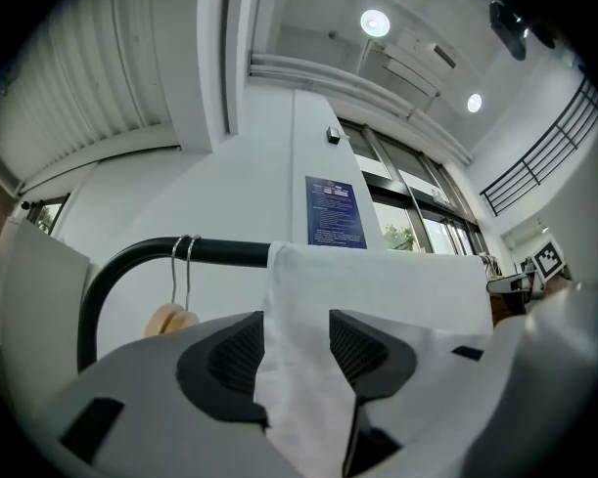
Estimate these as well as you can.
- In this picture, how far from the camera is pixel [409, 157]? Answer in m.
= 2.58
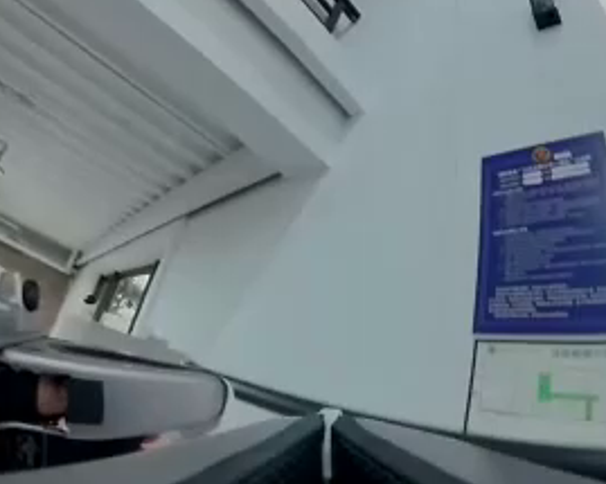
- In this picture, how far from the camera is pixel [298, 205]? Answer in m.
= 1.32
